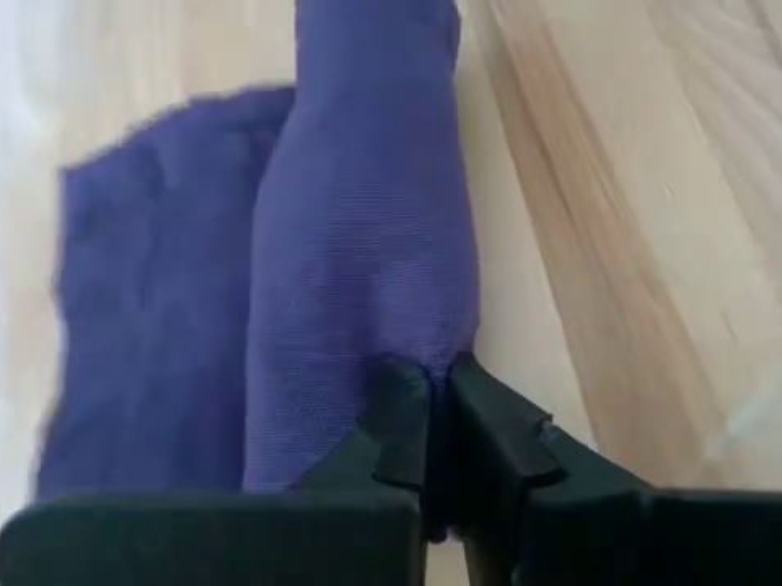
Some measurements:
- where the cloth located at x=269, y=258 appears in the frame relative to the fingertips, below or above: above
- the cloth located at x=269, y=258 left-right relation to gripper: left
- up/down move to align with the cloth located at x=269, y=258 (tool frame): up by 2.4 centimetres
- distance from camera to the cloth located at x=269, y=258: 11.4 centimetres
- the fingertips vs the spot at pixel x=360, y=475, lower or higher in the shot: higher
